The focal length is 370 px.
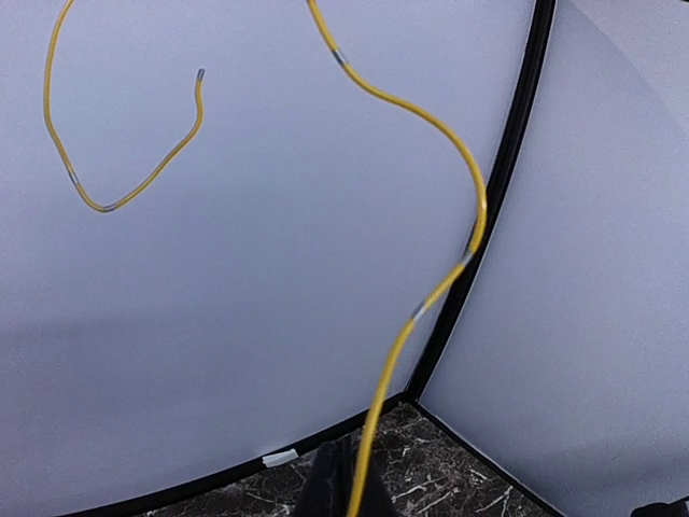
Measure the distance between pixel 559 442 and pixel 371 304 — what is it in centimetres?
47.7

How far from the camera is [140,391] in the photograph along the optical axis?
355 mm

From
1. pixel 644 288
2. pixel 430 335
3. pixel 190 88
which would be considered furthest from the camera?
pixel 430 335

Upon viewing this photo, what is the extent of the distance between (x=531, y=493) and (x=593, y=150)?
2.234ft

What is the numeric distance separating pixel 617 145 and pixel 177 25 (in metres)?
0.645

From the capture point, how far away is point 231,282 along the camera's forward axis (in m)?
0.381

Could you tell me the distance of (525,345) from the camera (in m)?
0.633

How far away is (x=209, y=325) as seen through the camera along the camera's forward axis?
1.260ft

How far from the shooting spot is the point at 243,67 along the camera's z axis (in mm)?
286

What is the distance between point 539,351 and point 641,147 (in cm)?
41.2

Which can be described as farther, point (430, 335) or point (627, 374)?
point (430, 335)

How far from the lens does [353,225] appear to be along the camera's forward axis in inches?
18.36

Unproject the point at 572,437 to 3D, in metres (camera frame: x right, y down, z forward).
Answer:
(0.454, 0.341, 0.551)

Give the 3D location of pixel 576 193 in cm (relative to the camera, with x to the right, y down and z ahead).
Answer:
(42.0, -11.6, 54.3)

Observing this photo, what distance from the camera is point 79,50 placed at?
0.633 feet

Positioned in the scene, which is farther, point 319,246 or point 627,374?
point 627,374

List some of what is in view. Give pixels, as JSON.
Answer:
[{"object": "yellow cable", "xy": [481, 205]}]

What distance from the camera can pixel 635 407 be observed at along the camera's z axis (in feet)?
1.511
